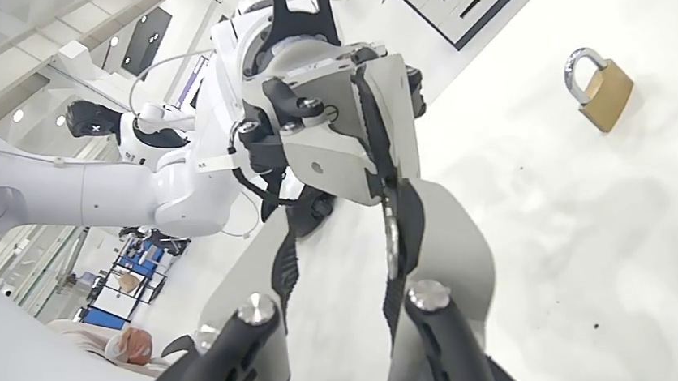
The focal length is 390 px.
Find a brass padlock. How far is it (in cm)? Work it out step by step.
Location: (598, 90)
Endpoints: (579, 103), (617, 65)
Apparent size = √((617 − 579)² + (103 − 65)²) = 54 px
True size ≈ 4.2 cm
Depth = focal length × true size ÷ apparent size = 390 × 4.2 ÷ 54 = 30.3 cm
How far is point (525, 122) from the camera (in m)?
0.384
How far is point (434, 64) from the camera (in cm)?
228.3
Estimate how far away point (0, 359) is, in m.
0.310
